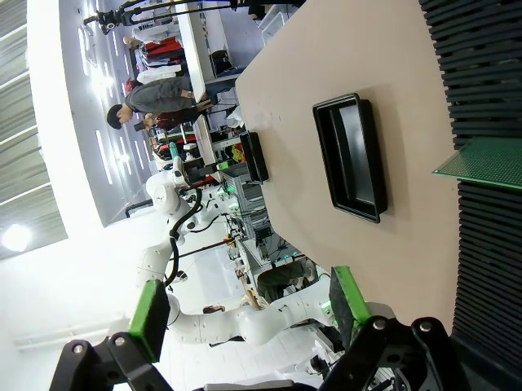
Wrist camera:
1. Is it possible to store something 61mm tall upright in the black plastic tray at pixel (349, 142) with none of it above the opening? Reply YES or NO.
NO
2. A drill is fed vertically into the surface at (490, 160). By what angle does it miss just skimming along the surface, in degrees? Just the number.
11
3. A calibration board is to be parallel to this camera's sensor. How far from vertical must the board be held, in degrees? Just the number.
13
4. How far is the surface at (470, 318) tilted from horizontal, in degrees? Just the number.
2
